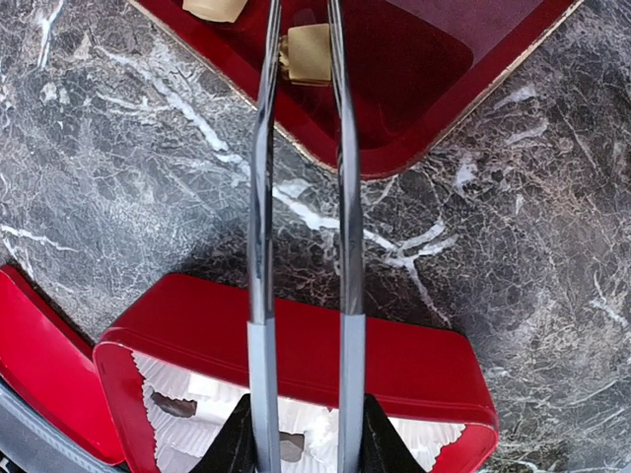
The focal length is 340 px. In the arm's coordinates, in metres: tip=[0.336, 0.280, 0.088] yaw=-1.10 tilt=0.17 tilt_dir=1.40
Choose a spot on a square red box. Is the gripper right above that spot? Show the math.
Square red box: pixel (296, 345)
Going straight down, the gripper lands at: (328, 294)
Offset right in the image ≈ -0.011 m
Offset up in the image ≈ -0.008 m
Image right, in the arm's axes = (cos(yaw), sin(yaw)) = (cos(-1.10), sin(-1.10)) = (0.454, -0.891)
Image up, in the arm's axes = (-sin(yaw), cos(yaw)) = (0.891, 0.454)
Move = offset right · image right + offset up · image up = -0.011 · (0.454, -0.891) + (-0.008) · (0.891, 0.454) = (-0.012, 0.006) m
New position = tip + move = (0.336, 0.280) + (-0.012, 0.006) = (0.324, 0.286) m
Distance to move = √((-0.012)² + 0.006²) = 0.013 m
Lined up (within 0.02 m)? 0.013 < 0.02, so yes
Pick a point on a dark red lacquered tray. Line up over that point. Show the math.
Dark red lacquered tray: pixel (414, 59)
Going straight down, the gripper lands at: (328, 294)
Offset right in the image ≈ 0.034 m
Offset up in the image ≈ 0.107 m
Image right, in the arm's axes = (cos(yaw), sin(yaw)) = (cos(-1.10), sin(-1.10)) = (0.454, -0.891)
Image up, in the arm's axes = (-sin(yaw), cos(yaw)) = (0.891, 0.454)
Move = offset right · image right + offset up · image up = 0.034 · (0.454, -0.891) + 0.107 · (0.891, 0.454) = (0.111, 0.018) m
New position = tip + move = (0.336, 0.280) + (0.111, 0.018) = (0.447, 0.298) m
Distance to move = √(0.111² + 0.018²) = 0.112 m
Lined up to begin with (within 0.02 m)? 0.112 ≥ 0.02, so no
